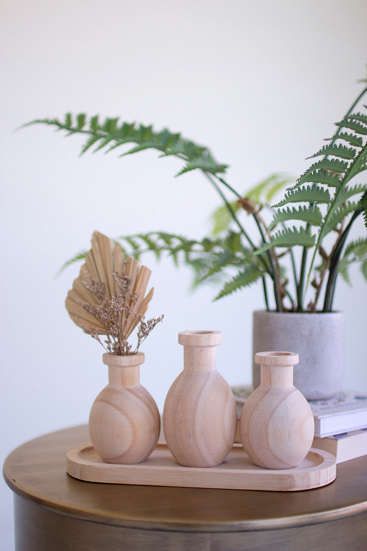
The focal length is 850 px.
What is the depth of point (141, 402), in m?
0.879
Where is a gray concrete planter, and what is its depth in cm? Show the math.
Pixel: (308, 347)
Edge pixels: (254, 312), (342, 375)
Size in the image = √((342 − 254)² + (375 − 312)²) = 108 px
True size ≈ 13.0 cm
Distance = focal length × true size ÷ size in the image = 850 × 13.0 ÷ 108 = 102.3 cm
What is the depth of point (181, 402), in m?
0.855
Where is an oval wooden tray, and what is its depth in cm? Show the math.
Pixel: (203, 478)
Edge pixels: (66, 467), (335, 476)
Size in the image = √((335 − 66)² + (476 − 467)²) = 269 px
True size ≈ 27.1 cm
Distance = focal length × true size ÷ size in the image = 850 × 27.1 ÷ 269 = 85.6 cm
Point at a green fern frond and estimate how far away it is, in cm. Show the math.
Pixel: (135, 136)
Edge pixels: (25, 124), (226, 165)
Size in the image = √((226 − 25)² + (165 − 124)²) = 205 px
True size ≈ 24.2 cm
Distance = focal length × true size ÷ size in the image = 850 × 24.2 ÷ 205 = 100.3 cm
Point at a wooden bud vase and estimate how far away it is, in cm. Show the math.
Pixel: (199, 405)
Edge pixels: (199, 465), (200, 331)
Size in the image = √((200 − 199)² + (465 − 331)²) = 134 px
True size ≈ 13.6 cm
Distance = focal length × true size ÷ size in the image = 850 × 13.6 ÷ 134 = 86.3 cm
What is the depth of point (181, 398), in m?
0.857
